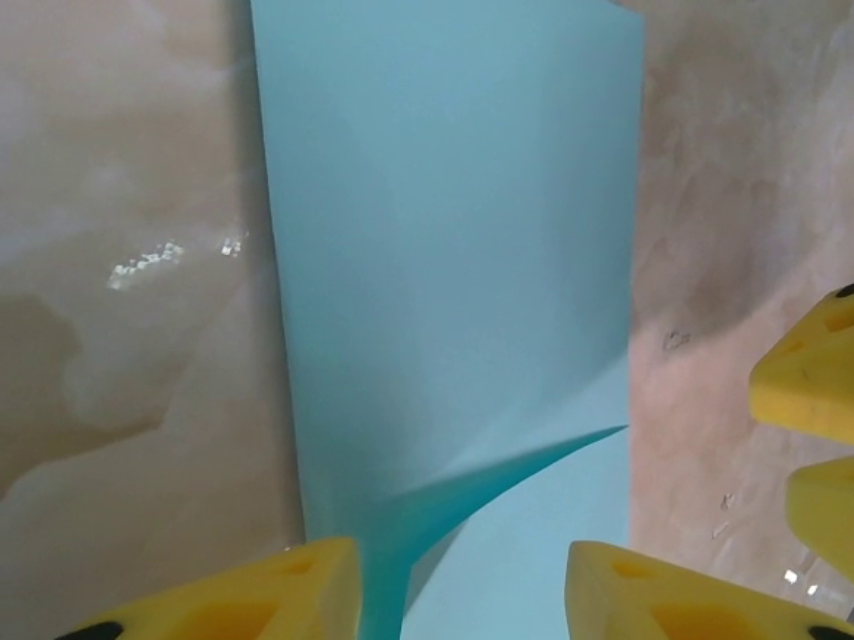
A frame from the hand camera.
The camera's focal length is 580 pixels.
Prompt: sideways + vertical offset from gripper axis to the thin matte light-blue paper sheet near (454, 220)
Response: 2mm to the left, then 46mm up.

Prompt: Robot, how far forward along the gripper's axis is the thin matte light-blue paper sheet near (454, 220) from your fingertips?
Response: Approximately 47mm.

